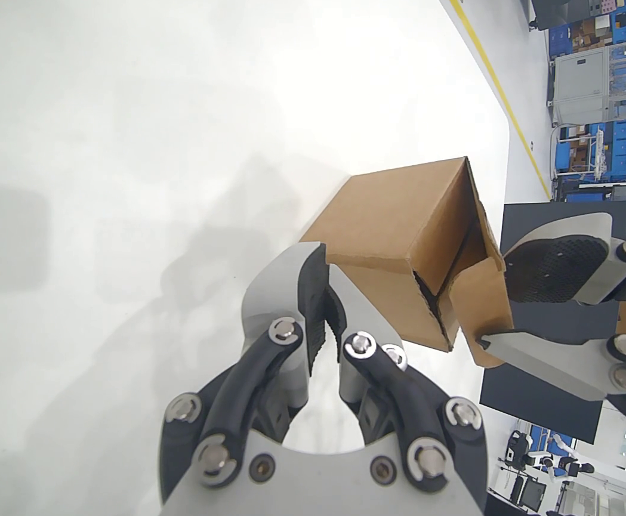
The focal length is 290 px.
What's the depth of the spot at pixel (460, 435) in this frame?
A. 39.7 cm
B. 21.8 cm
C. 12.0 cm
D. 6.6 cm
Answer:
D
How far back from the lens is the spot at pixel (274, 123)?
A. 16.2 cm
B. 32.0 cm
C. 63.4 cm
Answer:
A
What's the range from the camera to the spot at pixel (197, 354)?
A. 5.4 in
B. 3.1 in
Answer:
A
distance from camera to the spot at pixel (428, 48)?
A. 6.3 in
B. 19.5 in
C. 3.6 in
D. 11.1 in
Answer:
D
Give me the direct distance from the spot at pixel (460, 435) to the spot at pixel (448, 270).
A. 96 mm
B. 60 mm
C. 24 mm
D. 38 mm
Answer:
A
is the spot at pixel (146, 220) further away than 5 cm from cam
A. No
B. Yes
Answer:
B
